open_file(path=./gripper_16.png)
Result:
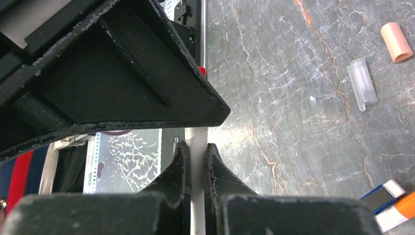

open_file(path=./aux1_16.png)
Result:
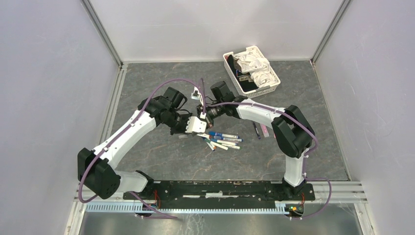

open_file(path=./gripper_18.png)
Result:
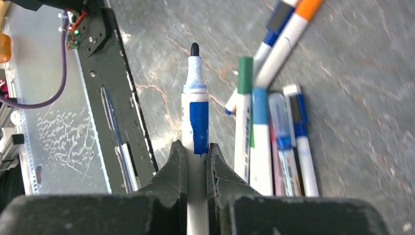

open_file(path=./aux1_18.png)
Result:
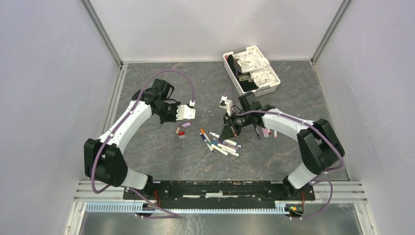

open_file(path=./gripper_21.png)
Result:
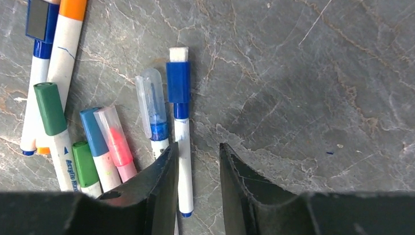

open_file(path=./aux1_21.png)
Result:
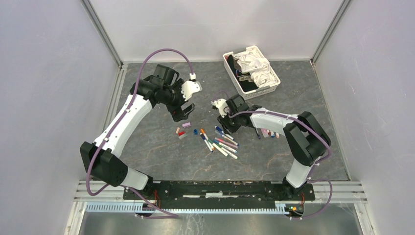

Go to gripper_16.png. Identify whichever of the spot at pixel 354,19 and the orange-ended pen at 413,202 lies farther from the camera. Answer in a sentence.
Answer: Out of the spot at pixel 354,19 and the orange-ended pen at 413,202, the one further from the camera is the spot at pixel 354,19.
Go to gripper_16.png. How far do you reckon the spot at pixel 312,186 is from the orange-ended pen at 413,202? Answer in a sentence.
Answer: The actual distance between the spot at pixel 312,186 and the orange-ended pen at 413,202 is close to 7.7 cm.
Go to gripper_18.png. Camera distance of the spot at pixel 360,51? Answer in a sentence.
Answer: In camera coordinates, the spot at pixel 360,51 has a depth of 17.2 cm.
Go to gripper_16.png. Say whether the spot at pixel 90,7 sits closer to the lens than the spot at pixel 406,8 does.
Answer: yes
